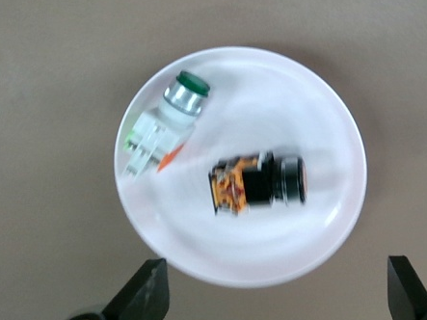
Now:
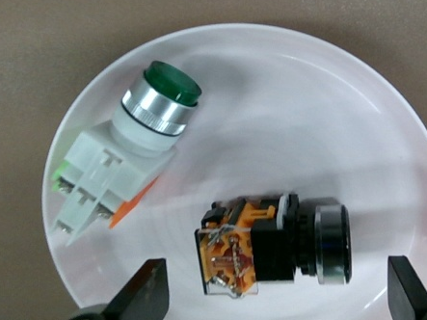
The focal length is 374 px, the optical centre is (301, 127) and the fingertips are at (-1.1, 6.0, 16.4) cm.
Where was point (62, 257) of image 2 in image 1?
[126, 195]
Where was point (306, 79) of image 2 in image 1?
[274, 79]
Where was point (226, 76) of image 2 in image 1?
[226, 79]
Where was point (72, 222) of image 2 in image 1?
[136, 167]
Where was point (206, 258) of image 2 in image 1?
[216, 191]
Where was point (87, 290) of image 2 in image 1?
[140, 217]
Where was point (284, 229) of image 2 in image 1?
[262, 170]
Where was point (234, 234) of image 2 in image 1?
[232, 175]
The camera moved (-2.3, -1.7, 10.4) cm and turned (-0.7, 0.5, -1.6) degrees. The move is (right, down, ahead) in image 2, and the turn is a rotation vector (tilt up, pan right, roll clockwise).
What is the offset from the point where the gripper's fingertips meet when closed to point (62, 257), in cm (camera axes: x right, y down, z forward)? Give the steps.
In image 1: (126, 195)
Lens distortion: small
Without the rotation = (126, 195) rotated by (0.7, -0.5, 1.6) degrees = (121, 186)
Shift in y = 186 - 257 = -71 px
Pixels from centre = 186 - 127 = 59 px
Depth = (focal length × move down - pixels from centre × move ahead) / shift = (374 × (-1.7) - 59 × 10.4) / (-71) = (-635.8 - 613.6) / (-71) = -1249.4 / (-71) = 17.6 cm
Right of the camera ≈ -11.4 cm
Down from the camera ≈ 6.2 cm
From the fingertips = (right, down, depth) - fingertips = (-11.4, 6.2, 17.6) - (-1.1, 6.0, 16.4) = (-10.3, 0.2, 1.2) cm
Would the fingertips close on that exact spot? no
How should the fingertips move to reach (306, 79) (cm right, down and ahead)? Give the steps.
In image 1: (274, 79)
Lens distortion: small
Without the rotation = (274, 79) rotated by (0.7, -0.5, 1.6) degrees = (272, 74)
Shift in x = 272 - 306 = -34 px
Pixels from centre = 272 - 301 = -29 px
Depth = (focal length × move right - pixels from centre × move ahead) / shift = (374 × (-2.3) - (-29) × 10.4) / (-34) = (-860.2 - (-301.6)) / (-34) = -558.6 / (-34) = 16.4 cm
Right of the camera = (x - centre x) × depth / focal length = (306 - 301) × 16.4 / 374 = 0.2 cm
Down from the camera = (y - centre y) × depth / focal length = (79 - 127) × 16.4 / 374 = -2.1 cm
From the fingertips = (right, down, depth) - fingertips = (0.2, -2.1, 16.4) - (-1.1, 6.0, 16.4) = (1.3, -8.1, 0.0) cm
Would the fingertips close on that exact spot? no
